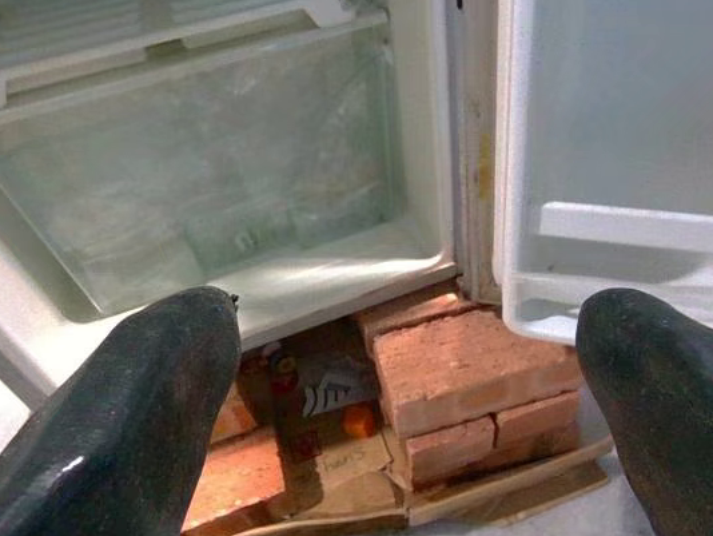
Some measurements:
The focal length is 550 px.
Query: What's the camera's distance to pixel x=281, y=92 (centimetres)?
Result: That's 49.8 centimetres.
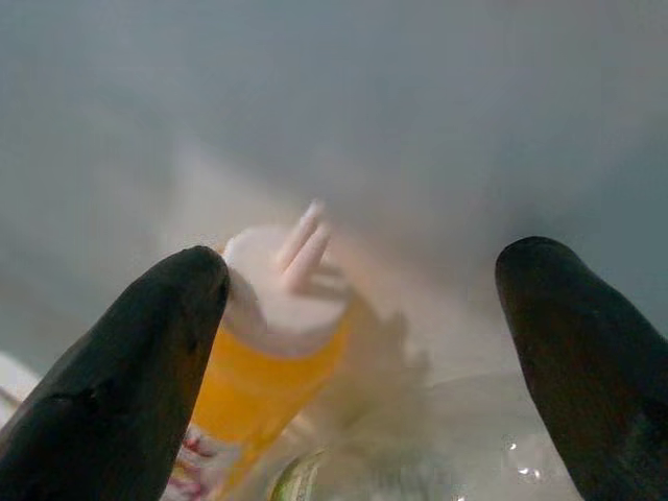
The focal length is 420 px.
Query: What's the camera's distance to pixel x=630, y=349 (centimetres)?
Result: That's 6.3 centimetres.
